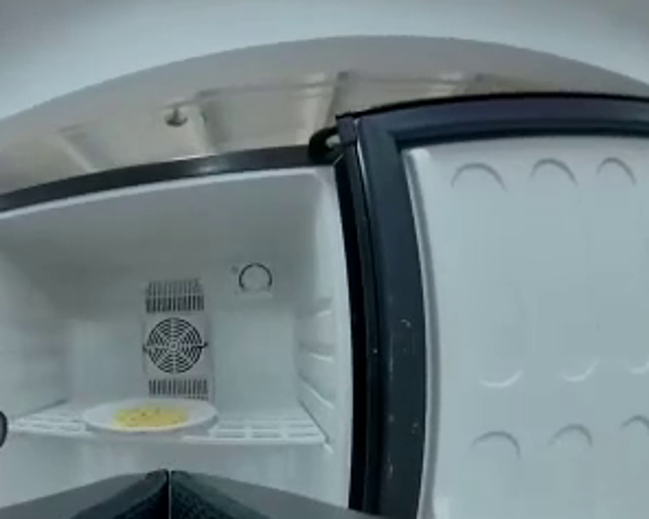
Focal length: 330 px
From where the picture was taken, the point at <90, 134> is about 266 centimetres away.
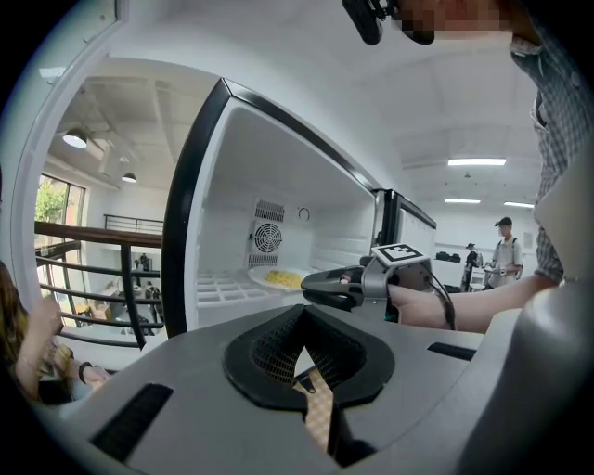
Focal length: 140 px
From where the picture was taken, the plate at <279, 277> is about 27 centimetres away.
